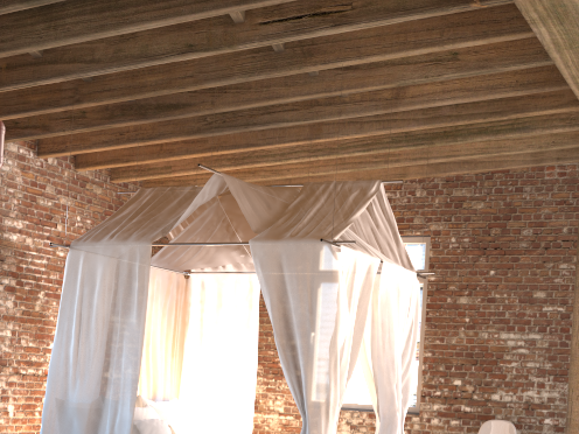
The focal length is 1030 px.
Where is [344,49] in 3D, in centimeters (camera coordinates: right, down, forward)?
(36, -109, 714)

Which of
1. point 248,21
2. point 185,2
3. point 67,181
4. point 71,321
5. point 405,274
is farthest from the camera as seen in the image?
point 67,181

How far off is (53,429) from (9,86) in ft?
8.35

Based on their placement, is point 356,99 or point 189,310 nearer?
point 356,99

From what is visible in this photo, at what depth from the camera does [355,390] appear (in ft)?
34.7

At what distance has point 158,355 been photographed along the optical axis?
8.99 meters

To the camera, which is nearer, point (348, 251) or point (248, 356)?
point (348, 251)

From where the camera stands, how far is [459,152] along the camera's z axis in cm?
977

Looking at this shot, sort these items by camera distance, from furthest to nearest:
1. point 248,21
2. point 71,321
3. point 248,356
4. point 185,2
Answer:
point 248,356 > point 71,321 > point 248,21 > point 185,2

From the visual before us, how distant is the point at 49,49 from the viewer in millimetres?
7474

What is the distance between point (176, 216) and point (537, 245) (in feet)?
12.3

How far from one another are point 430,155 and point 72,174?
342 centimetres

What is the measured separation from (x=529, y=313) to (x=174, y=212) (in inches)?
147

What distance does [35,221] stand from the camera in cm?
959

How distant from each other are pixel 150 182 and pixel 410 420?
3757 millimetres

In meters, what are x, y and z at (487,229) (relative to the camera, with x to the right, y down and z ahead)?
(1.91, 0.13, 10.19)

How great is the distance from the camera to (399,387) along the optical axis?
814 centimetres

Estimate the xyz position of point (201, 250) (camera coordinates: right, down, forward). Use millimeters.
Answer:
(-774, 291, 9056)

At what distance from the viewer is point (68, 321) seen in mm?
7738

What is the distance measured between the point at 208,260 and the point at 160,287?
49 centimetres

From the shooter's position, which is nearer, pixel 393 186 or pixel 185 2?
pixel 185 2

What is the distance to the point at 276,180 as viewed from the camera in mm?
11203

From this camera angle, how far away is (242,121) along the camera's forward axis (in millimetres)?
8762
